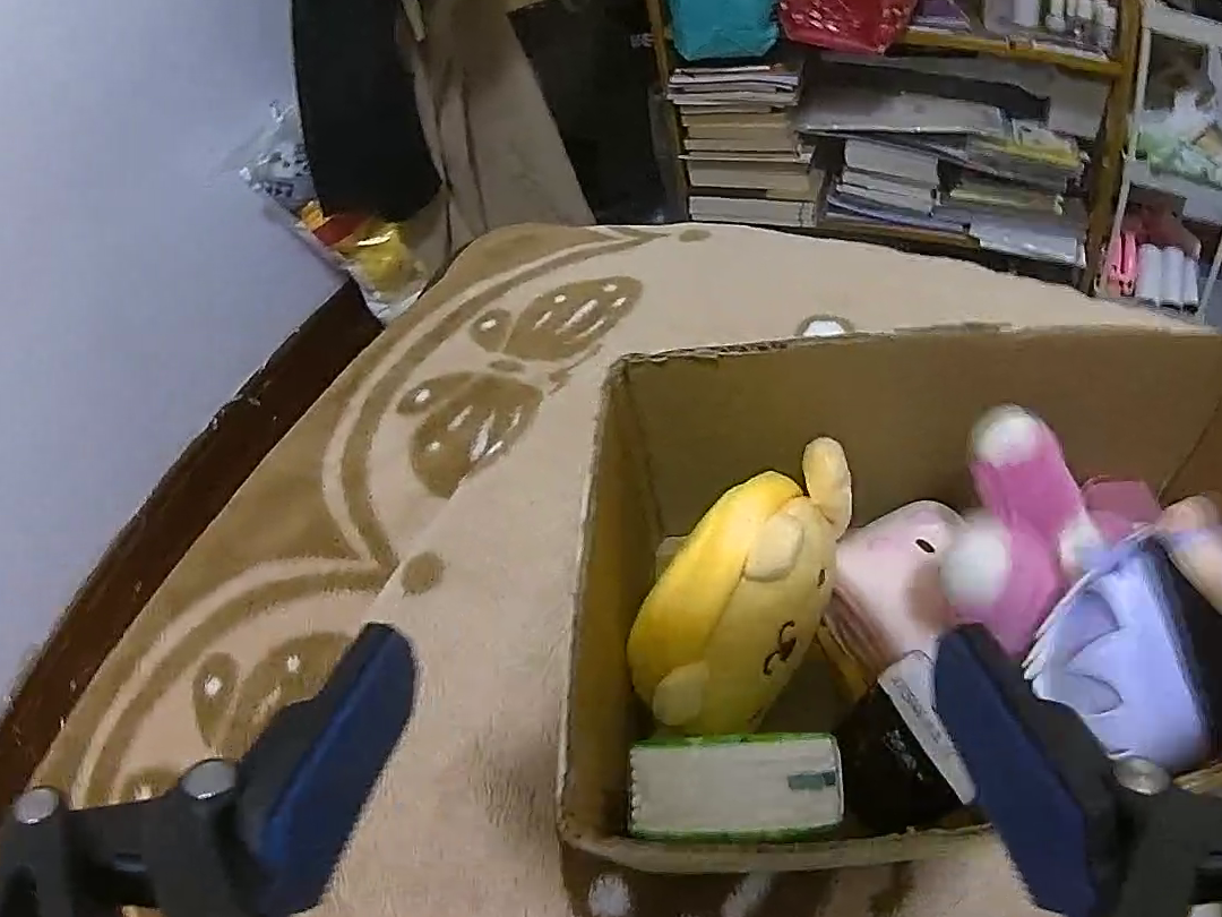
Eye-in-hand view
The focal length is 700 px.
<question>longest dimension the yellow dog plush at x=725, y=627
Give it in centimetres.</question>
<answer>10.2 centimetres</answer>
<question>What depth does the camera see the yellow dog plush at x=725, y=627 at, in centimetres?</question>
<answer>19.7 centimetres</answer>
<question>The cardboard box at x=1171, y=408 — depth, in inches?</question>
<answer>8.9 inches</answer>
